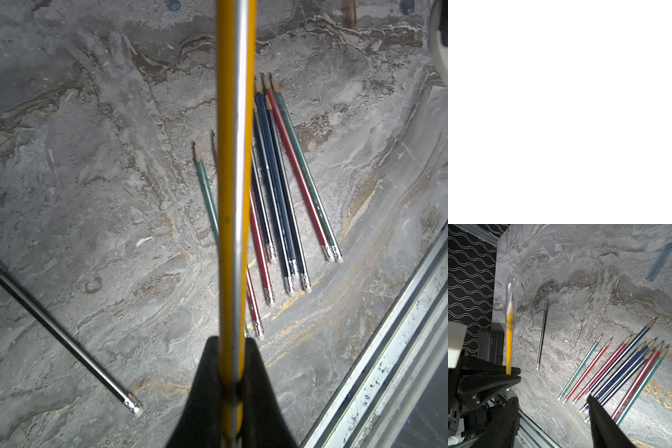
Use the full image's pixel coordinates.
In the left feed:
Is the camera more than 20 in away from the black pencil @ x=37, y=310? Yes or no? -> No
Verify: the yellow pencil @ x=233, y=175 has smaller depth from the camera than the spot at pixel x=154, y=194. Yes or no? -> Yes
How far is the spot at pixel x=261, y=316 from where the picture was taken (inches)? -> I'd estimate 9.5 in.
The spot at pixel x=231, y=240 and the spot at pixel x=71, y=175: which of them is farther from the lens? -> The spot at pixel x=71, y=175 sits farther back.
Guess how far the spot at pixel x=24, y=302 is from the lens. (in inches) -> Approximately 7.9 in.
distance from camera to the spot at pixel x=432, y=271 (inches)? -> Somewhere near 10.9 in.
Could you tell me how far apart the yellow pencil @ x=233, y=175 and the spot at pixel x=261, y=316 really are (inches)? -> I get 8.1 in.
